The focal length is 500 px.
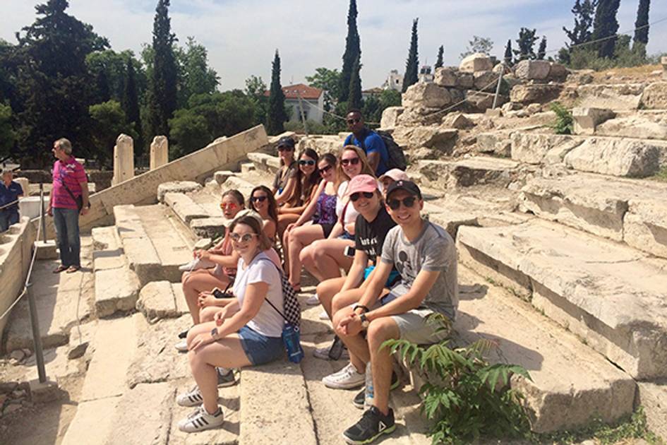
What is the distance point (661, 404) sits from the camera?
2.36 metres

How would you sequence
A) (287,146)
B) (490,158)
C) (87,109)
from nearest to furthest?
1. (287,146)
2. (490,158)
3. (87,109)

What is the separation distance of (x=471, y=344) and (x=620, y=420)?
77 cm

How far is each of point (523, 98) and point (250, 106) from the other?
3001 centimetres

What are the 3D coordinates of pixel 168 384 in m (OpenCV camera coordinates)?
(-1.21, 1.19, 3.66)

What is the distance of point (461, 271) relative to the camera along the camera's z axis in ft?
14.0

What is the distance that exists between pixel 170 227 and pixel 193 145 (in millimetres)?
27301

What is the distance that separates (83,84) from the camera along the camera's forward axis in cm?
3186

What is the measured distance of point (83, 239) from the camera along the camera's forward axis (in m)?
9.53

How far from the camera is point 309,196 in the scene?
517 centimetres

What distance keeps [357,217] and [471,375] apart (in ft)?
4.52

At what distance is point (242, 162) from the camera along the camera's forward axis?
40.3 ft

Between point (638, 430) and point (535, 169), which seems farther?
point (535, 169)

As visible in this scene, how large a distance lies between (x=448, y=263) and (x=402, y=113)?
9.56m

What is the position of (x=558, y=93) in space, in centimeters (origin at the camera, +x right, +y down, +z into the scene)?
(491, -281, 1089)

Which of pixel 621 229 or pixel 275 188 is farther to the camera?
pixel 275 188

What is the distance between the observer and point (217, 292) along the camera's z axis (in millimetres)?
3730

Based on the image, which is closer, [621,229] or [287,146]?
[621,229]

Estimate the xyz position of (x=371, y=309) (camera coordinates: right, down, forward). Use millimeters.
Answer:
(230, 526, 3010)

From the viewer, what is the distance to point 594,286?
2887mm

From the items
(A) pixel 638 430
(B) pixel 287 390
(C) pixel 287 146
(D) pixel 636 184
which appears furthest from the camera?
(C) pixel 287 146

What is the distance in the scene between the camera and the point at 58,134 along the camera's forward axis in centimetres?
3072

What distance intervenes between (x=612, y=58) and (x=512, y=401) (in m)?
30.9
